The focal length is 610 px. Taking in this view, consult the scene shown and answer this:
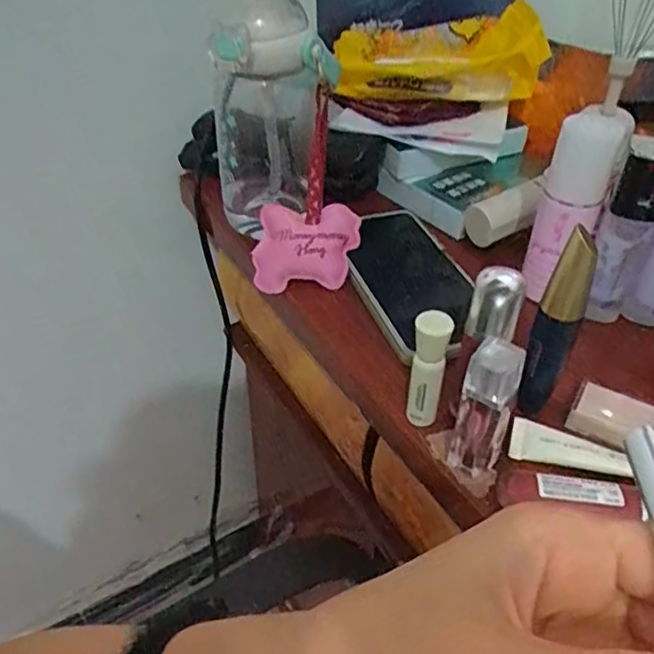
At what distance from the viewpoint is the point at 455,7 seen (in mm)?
665

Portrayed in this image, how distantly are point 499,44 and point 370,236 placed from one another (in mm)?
225

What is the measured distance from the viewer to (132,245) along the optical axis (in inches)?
27.39

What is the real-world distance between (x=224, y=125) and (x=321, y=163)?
74 mm

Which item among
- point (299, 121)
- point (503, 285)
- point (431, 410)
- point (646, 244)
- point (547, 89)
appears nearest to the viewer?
point (503, 285)

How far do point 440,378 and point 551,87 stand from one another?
0.398m

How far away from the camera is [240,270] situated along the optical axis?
0.618 m

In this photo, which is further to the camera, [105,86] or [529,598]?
[105,86]

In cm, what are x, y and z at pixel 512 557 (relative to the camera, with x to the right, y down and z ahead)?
(4.8, 5.9, 15.8)

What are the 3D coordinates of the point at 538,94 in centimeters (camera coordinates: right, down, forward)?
(20.1, -22.1, 58.1)

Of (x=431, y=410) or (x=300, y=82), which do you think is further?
(x=300, y=82)

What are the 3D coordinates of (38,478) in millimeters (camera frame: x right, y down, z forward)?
(-360, 190, 766)

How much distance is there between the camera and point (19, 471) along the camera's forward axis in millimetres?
745

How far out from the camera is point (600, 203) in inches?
15.37

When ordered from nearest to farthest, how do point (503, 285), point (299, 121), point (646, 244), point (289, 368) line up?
1. point (503, 285)
2. point (646, 244)
3. point (299, 121)
4. point (289, 368)

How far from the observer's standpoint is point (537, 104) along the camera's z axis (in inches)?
23.05

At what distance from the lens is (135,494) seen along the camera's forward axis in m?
0.856

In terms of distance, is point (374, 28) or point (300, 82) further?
point (374, 28)

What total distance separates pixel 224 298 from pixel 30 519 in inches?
16.62

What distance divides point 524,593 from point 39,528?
2.650 ft

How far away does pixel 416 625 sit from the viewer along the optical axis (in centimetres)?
15.3

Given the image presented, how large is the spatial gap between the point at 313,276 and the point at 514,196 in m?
0.166

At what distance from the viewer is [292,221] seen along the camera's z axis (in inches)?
17.40
